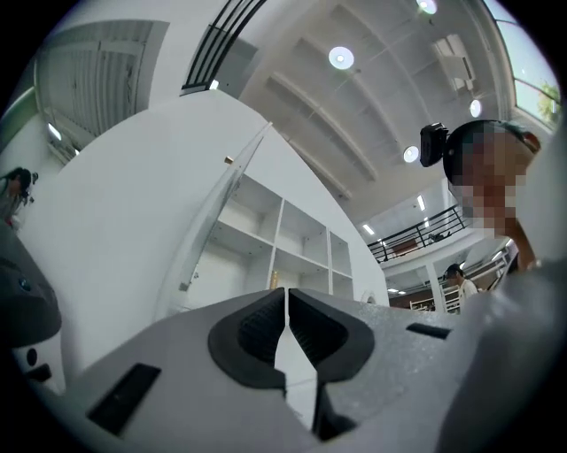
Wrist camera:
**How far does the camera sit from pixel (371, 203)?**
Close to 4898 millimeters.

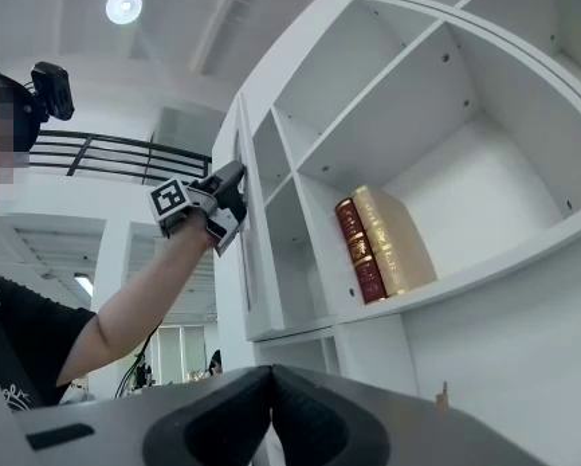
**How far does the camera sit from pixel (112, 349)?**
Close to 221 millimeters.

